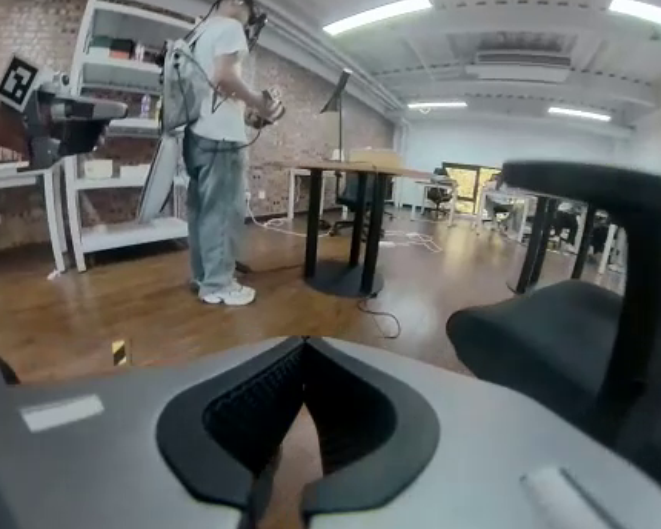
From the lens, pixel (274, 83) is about 249.0 cm away.
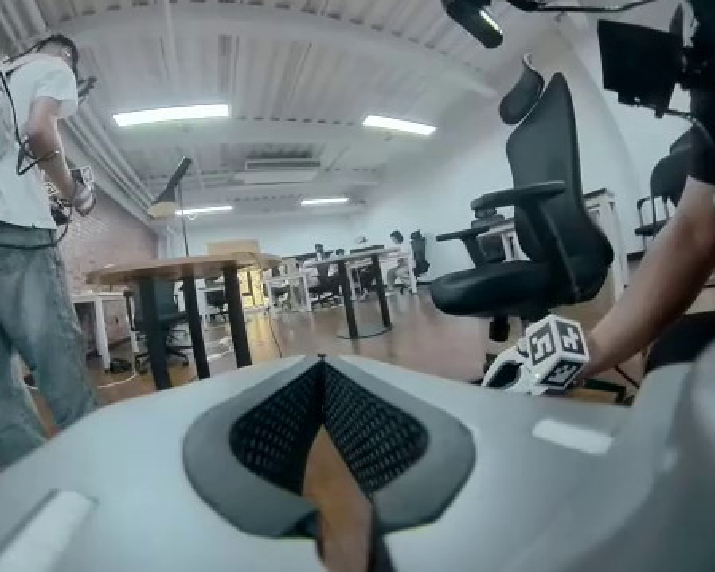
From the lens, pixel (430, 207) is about 422.5 cm away.
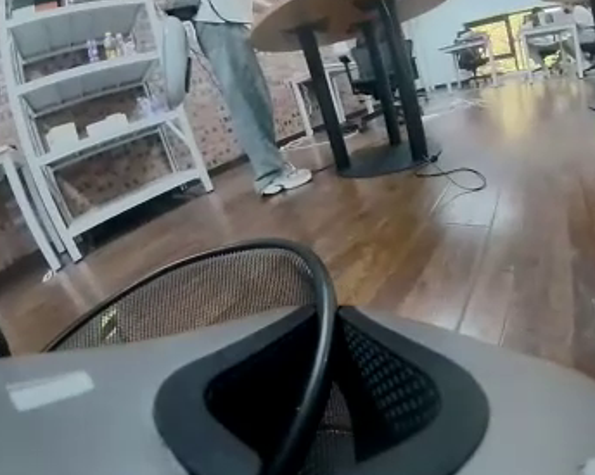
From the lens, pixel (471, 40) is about 246.6 cm away.
